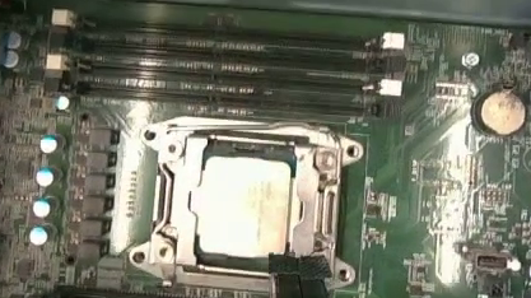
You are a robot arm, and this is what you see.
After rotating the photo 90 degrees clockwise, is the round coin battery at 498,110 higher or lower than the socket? lower
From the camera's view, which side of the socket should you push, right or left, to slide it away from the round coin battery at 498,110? right
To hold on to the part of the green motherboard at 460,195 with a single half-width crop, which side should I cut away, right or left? left
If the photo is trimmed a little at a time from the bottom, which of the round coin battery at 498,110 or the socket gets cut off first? the socket
